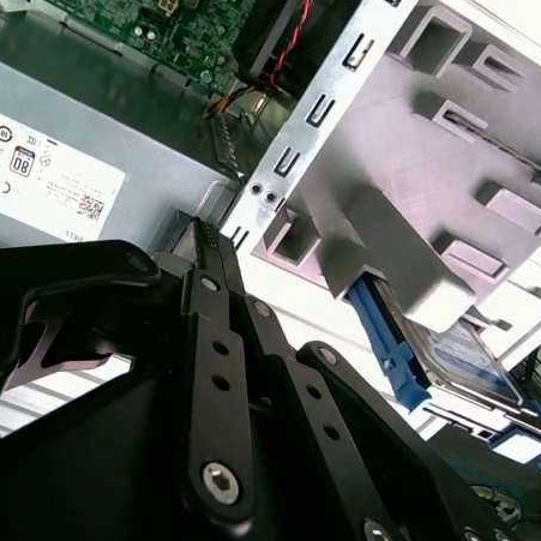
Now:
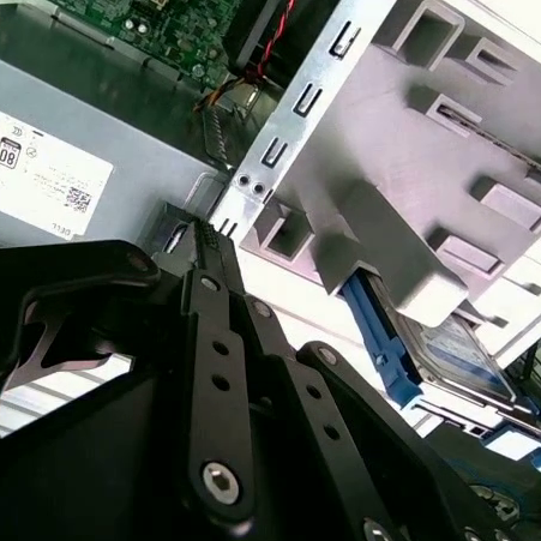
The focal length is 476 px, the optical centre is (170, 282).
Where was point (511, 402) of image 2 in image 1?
[518, 405]
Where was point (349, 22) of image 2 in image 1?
[362, 34]
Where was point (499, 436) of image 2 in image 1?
[507, 439]
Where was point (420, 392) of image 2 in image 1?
[428, 396]
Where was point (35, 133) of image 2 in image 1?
[49, 142]
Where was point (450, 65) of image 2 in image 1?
[457, 71]
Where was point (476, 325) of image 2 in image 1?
[481, 328]
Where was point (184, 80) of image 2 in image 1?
[192, 86]
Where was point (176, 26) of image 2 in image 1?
[185, 33]
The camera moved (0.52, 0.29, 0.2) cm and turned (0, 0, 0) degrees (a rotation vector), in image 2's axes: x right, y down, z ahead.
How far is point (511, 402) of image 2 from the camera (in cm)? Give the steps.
Match in image 1: (518, 405)
Lens distortion: too large to triangulate
Depth by eye ~ 28.7 cm
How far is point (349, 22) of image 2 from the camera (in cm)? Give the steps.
Match in image 1: (362, 34)
Lens distortion: small
Corrected for the turn = (362, 34) rotated by (0, 0, 0) degrees = (362, 34)
Disparity in x = 362 - 349 = 13 px
Pixels from centre = 362 - 170 = 192 px
Depth = (focal length * move right - pixels from centre * move ahead) / disparity = (476 * 0.52 - 192 * 0.2) / 13 = (247.52 - 38.4) / 13 = 209.12 / 13 = 16.1 cm
